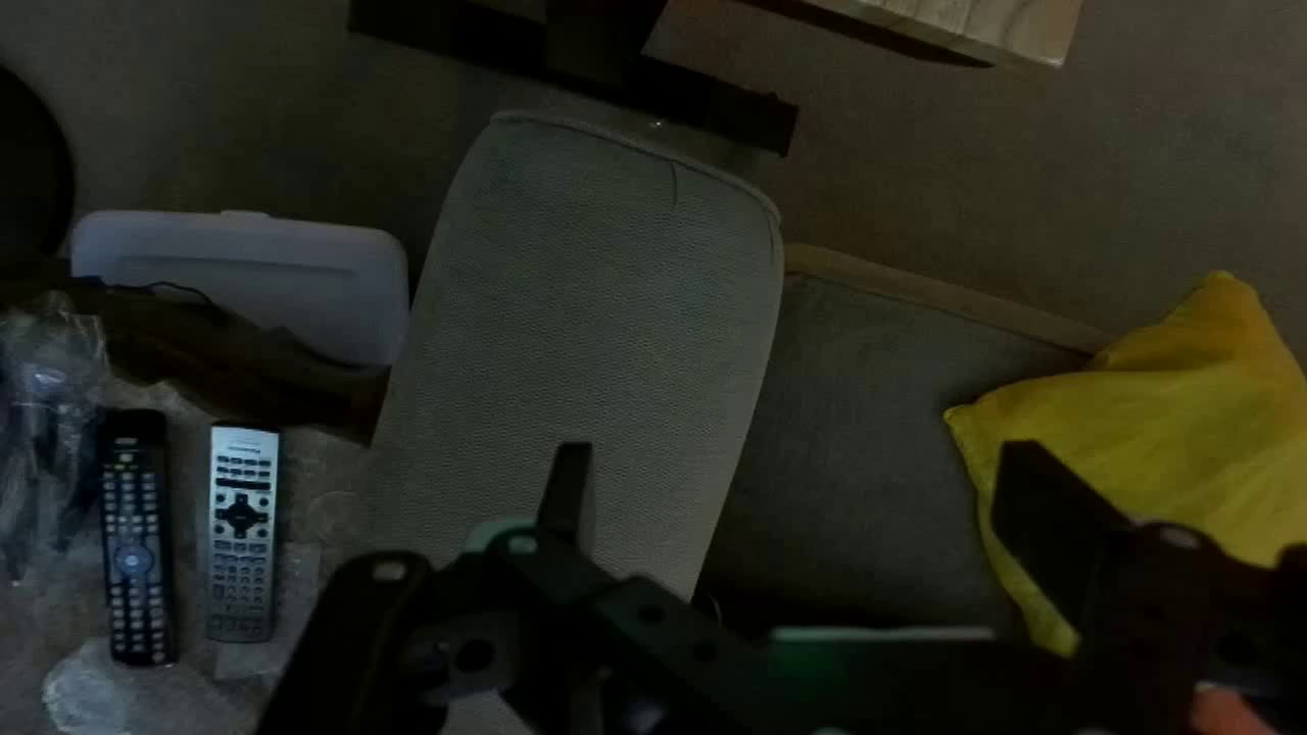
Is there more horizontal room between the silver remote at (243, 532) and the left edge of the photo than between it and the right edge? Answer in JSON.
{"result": "no"}
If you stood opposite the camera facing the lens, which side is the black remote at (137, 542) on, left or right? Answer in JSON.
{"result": "right"}
